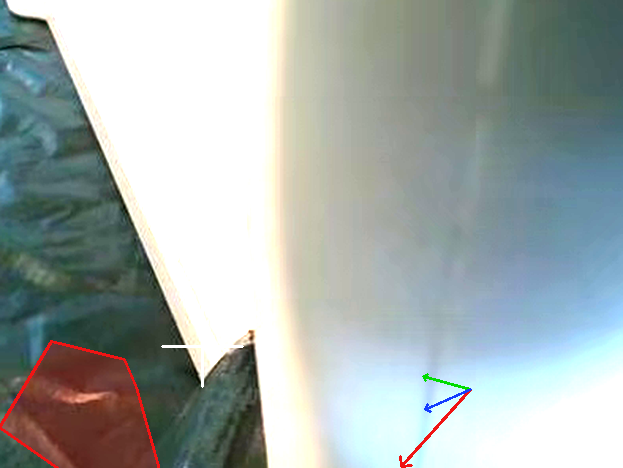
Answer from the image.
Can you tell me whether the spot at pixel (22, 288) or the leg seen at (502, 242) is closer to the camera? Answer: The leg seen at (502, 242)
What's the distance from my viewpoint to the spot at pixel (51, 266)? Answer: Approx. 20.2 cm
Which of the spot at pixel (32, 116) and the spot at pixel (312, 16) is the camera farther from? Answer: The spot at pixel (32, 116)
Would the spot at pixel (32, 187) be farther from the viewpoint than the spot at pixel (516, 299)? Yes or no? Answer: Yes
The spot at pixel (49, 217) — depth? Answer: Approx. 22.4 cm
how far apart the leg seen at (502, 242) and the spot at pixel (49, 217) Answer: Approx. 20.2 cm
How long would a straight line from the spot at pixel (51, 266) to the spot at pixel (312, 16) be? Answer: Approx. 17.3 cm
